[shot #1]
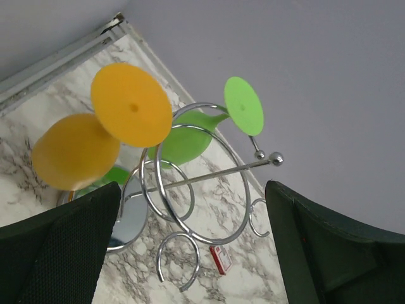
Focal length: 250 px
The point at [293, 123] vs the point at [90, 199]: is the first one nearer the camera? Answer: Nope.
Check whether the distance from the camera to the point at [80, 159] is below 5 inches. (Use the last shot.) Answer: Nope.
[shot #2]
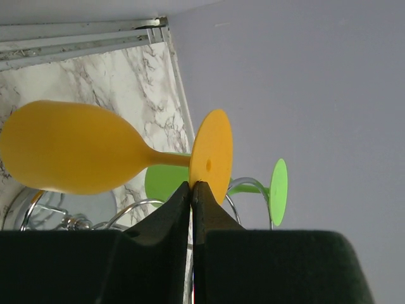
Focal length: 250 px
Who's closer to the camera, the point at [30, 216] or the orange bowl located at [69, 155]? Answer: orange bowl located at [69, 155]
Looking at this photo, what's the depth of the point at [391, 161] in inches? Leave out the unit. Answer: 18.1
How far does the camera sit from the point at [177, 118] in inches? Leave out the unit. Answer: 21.8
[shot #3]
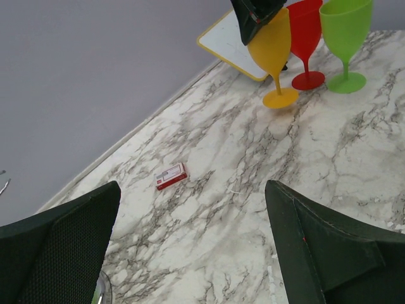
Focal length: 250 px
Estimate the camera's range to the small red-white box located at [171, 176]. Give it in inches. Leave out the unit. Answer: 20.6
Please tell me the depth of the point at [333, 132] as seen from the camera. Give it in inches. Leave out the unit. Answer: 18.1
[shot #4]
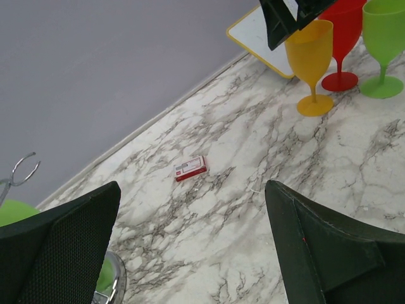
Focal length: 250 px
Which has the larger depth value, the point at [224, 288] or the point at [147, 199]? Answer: point at [147, 199]
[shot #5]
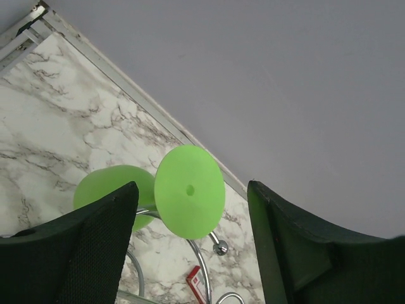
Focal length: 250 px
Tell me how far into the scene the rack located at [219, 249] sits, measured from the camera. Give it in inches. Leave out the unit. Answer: 8.5
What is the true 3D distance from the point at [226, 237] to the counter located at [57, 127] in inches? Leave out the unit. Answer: 17.2
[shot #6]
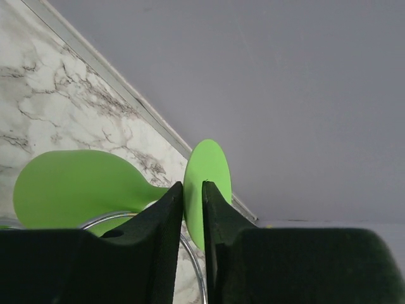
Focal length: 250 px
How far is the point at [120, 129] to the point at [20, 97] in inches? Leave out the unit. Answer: 6.4
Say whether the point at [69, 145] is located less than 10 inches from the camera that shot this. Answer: Nope.
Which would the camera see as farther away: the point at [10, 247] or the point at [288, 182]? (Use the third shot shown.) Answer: point at [288, 182]
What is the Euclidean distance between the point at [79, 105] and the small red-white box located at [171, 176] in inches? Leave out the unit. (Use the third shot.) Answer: 13.3
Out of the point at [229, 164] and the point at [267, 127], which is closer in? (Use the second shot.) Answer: point at [229, 164]
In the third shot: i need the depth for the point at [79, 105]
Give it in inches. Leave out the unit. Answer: 25.5
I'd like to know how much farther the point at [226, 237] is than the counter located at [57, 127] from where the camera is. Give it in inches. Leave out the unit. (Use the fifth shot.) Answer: 9.2
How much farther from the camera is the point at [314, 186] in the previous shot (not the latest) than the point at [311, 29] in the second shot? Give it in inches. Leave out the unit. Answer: 8.1
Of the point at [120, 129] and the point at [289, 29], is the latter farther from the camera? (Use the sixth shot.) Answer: Nope.
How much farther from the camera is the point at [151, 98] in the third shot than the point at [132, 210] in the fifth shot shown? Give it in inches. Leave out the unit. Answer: 25.1
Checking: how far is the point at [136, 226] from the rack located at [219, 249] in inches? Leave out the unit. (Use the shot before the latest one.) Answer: 3.6
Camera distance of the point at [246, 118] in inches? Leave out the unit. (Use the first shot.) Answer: 11.6
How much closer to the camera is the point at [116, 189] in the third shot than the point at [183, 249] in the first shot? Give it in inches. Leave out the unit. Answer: 14.2
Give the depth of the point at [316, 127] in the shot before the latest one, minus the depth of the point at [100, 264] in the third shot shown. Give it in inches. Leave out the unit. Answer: 13.9
